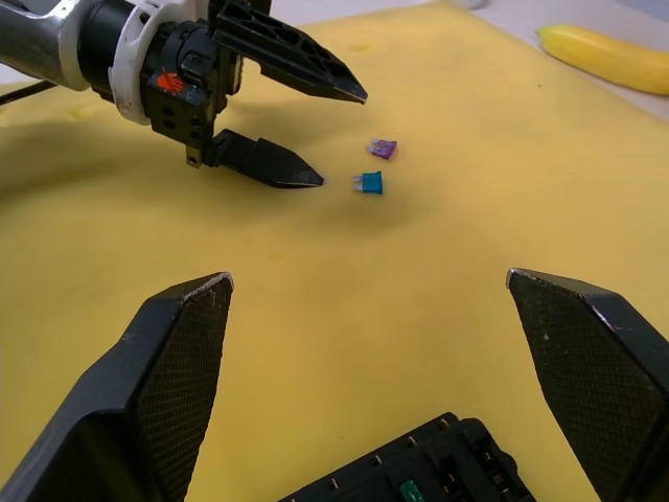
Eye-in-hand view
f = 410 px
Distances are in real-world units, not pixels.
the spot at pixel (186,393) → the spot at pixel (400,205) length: 7in
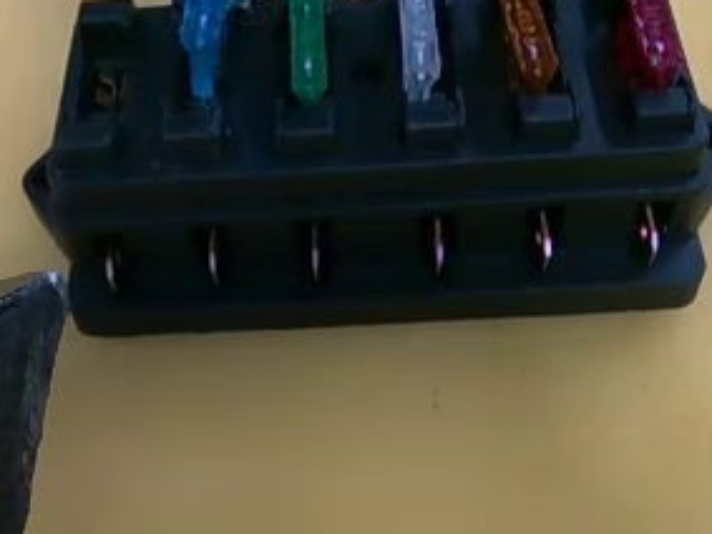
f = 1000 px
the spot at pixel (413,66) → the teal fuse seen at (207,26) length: 1in
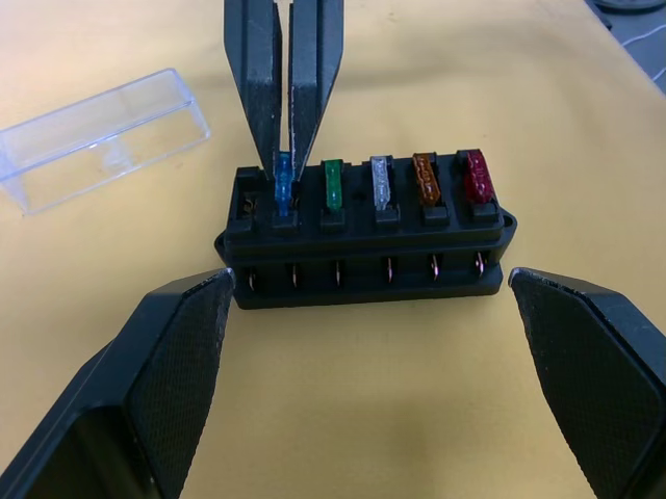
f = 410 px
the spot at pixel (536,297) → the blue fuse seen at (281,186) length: 3in
